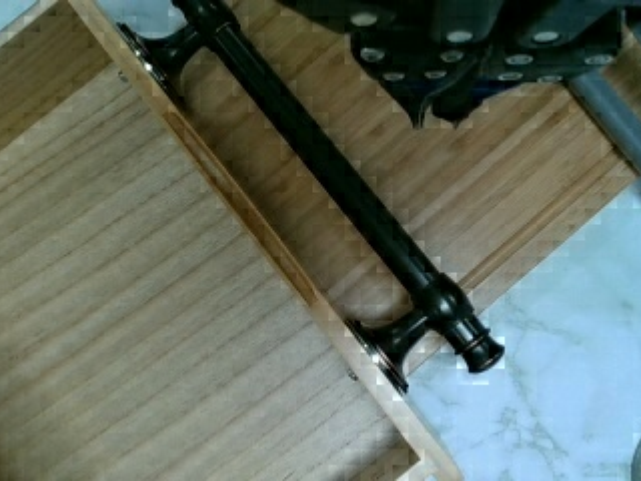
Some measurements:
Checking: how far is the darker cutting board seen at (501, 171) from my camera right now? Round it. It's 43 centimetres away.
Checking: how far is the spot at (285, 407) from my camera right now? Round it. It's 42 centimetres away.
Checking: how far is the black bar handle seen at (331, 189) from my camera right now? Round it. It's 37 centimetres away.
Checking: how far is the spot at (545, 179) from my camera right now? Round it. It's 43 centimetres away.
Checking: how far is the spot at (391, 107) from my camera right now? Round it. It's 44 centimetres away.
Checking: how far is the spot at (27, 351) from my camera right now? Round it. It's 44 centimetres away.
